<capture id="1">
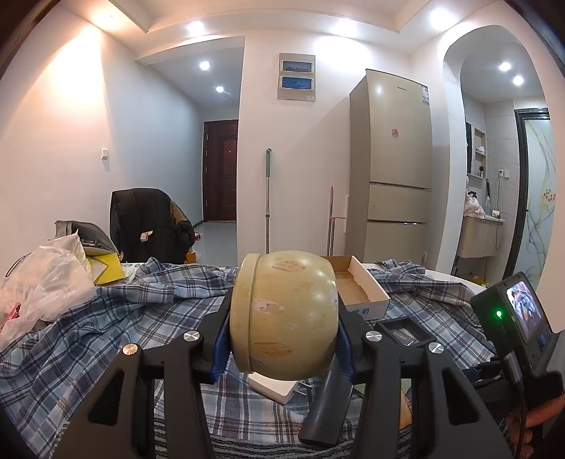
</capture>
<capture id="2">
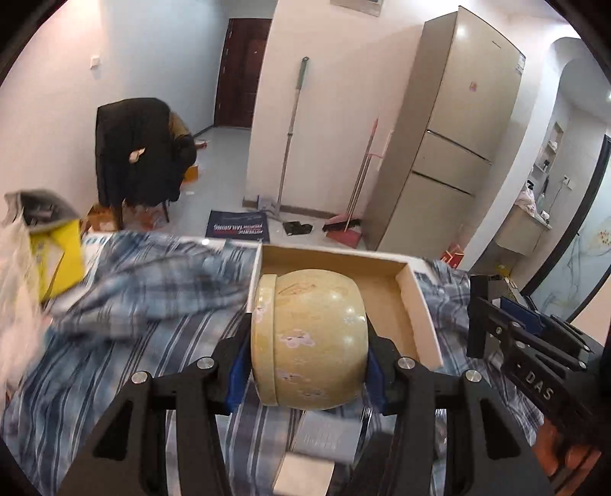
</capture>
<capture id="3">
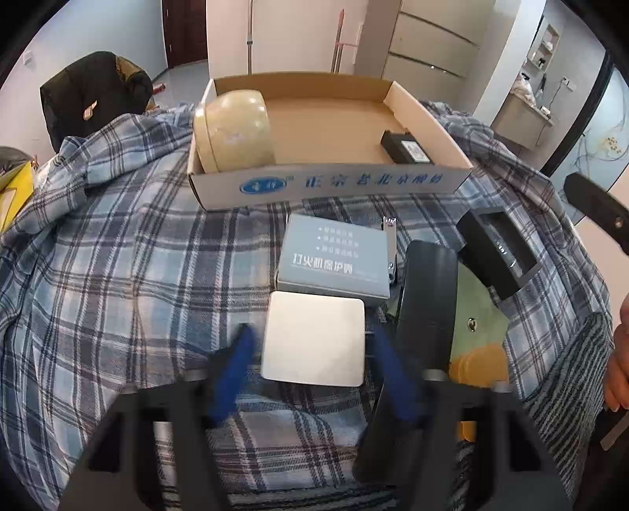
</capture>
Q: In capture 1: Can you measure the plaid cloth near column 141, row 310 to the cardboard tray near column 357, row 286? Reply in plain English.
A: Best guess: 425 millimeters.
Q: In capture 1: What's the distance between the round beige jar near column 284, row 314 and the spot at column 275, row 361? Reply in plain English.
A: Roughly 22 millimeters in a straight line.
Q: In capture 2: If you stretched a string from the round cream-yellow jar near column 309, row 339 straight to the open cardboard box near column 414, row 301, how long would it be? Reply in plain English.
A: About 297 millimeters apart.
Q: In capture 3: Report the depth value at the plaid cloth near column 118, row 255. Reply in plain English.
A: About 140 millimeters.
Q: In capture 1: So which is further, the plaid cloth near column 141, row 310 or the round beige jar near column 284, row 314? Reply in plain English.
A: the plaid cloth
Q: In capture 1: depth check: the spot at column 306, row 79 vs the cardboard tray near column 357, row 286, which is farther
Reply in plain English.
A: The spot at column 306, row 79, by depth.
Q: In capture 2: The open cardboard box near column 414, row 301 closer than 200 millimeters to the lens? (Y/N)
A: N
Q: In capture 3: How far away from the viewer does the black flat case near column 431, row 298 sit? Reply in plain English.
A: It's about 125 millimeters away.
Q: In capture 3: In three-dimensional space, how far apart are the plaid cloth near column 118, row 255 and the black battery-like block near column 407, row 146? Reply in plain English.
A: It's about 278 millimeters.
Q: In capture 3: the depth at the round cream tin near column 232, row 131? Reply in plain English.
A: The depth is 123 millimeters.
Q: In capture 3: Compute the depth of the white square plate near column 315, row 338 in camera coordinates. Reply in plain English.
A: 111 millimeters, roughly.
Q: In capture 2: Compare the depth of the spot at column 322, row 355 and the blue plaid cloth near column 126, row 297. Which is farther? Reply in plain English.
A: Farther: the blue plaid cloth near column 126, row 297
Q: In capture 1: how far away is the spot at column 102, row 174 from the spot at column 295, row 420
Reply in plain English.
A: Best guess: 2211 millimeters.
